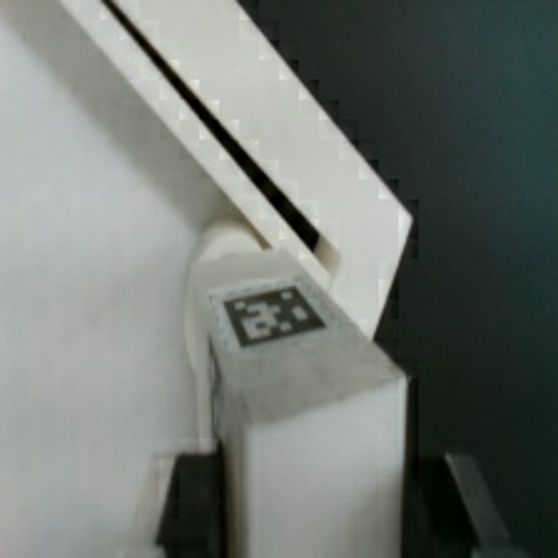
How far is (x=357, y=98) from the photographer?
6.34 inches

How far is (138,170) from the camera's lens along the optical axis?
144 mm

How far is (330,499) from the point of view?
0.232 feet

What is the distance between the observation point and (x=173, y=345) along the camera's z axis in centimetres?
15.5

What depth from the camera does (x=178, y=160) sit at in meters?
0.146

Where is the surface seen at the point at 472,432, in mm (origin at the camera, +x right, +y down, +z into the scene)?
(92, 43, 192)

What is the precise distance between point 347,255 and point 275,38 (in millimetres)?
56

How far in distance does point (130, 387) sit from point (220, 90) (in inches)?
3.01

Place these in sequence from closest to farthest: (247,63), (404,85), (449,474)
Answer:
(449,474) < (247,63) < (404,85)

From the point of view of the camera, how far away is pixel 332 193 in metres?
0.133

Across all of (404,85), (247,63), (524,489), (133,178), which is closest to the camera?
(247,63)

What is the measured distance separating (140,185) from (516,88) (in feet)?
0.529

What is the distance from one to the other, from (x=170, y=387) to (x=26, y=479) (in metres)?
0.057

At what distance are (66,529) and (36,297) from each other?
53 millimetres

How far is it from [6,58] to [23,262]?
4.0cm

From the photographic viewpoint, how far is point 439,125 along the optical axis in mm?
170

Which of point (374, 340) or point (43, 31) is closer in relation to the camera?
point (43, 31)

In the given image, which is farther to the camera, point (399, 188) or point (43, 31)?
point (399, 188)

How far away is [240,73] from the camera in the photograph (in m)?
0.122

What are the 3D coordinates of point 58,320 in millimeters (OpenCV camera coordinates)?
(-83, 9, 145)

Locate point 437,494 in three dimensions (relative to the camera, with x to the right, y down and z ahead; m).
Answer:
(0.031, 0.025, 0.080)

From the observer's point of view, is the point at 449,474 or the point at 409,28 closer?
the point at 449,474

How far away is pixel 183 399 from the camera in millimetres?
158
